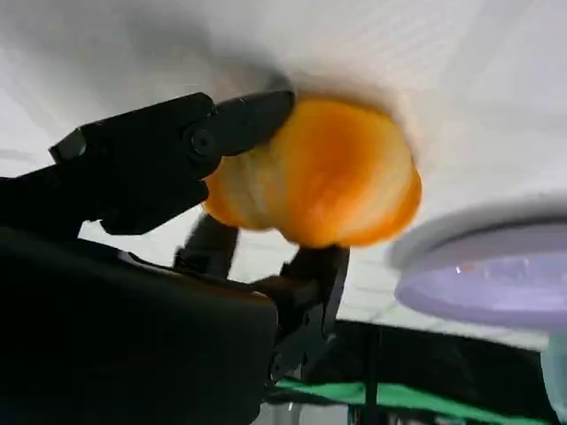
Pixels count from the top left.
What's the range from the camera to the spot at <471, 142>?
Answer: 0.135 metres
Who's farther from the camera here, the spot at <539, 246> or the spot at <555, 265>?
Answer: The spot at <555, 265>
Going by depth from the camera, is the spot at <545, 221> the nearer one relative to the spot at <462, 272>? True or false?
Answer: True
What's the camera-distance offset of the spot at <140, 99> beyond the spot at <396, 34>?
Answer: 0.045 metres
Q: distance between the spot at <140, 99> and the spot at <539, 246>?
Answer: 0.194 metres
